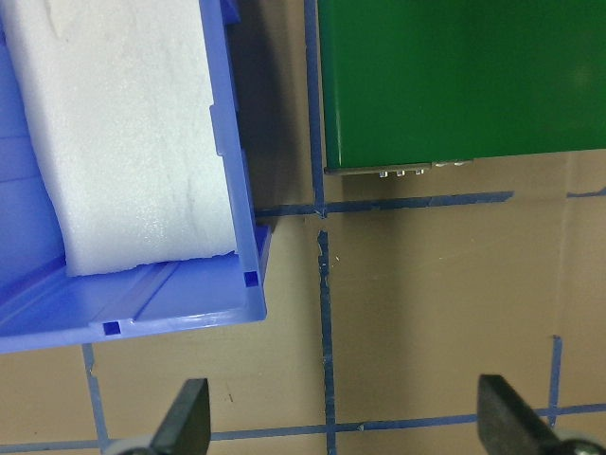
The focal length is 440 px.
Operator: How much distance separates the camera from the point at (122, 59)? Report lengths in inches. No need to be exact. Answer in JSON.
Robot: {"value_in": 14}
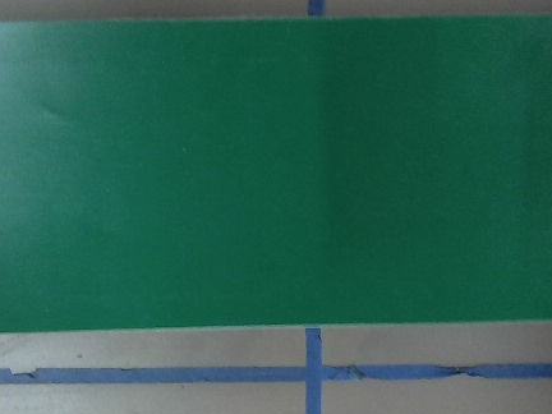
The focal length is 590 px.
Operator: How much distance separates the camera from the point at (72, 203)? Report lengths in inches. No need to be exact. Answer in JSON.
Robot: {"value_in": 11}
